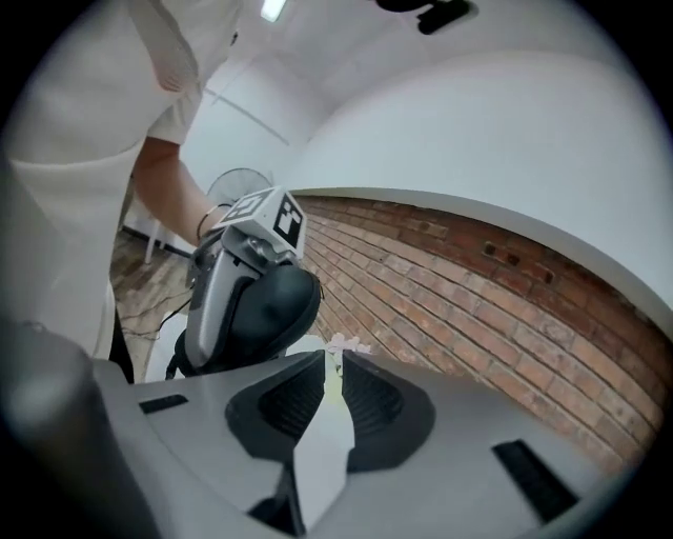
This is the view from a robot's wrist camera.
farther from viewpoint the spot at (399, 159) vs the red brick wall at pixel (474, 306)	The spot at (399, 159)
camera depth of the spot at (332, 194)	0.98 m
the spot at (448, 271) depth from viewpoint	0.44 m
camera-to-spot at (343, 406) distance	0.39 m
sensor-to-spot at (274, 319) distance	0.11 m
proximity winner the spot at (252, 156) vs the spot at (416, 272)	The spot at (416, 272)
